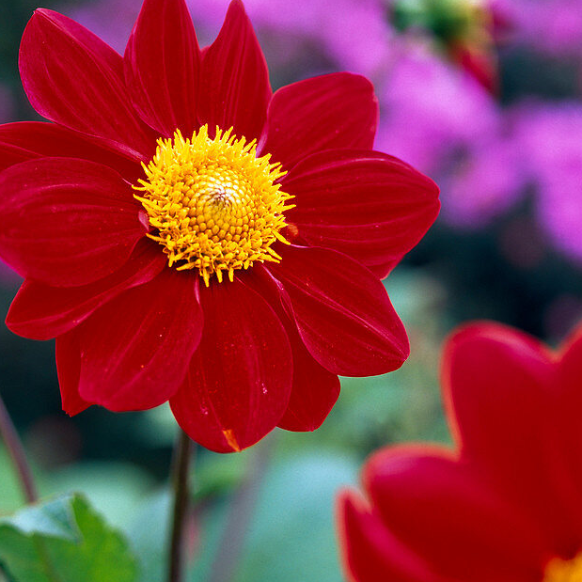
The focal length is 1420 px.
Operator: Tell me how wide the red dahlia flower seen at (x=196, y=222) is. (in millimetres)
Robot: 70 millimeters
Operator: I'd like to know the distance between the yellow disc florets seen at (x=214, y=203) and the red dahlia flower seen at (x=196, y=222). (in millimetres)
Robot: 4 millimeters
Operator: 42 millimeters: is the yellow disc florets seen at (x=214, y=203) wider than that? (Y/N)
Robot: N
